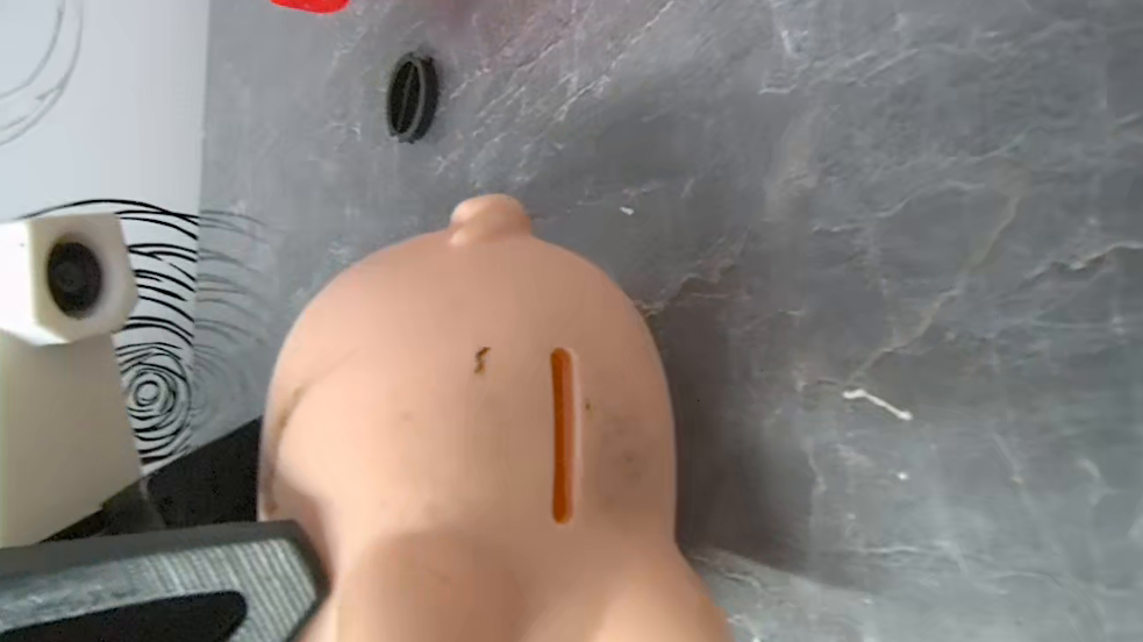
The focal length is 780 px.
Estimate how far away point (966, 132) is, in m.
0.155
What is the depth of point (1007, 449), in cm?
14.7
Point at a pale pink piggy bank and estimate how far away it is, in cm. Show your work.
Pixel: (472, 448)
Opposite edges: (307, 531), (673, 436)
Size in the image = sqrt((673 - 307)^2 + (531 - 436)^2) = 378 px
Real size: about 7.8 cm
Distance from the camera = focal length * real size / size in the image = 780 * 7.8 / 378 = 16.1 cm
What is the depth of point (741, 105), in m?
0.200
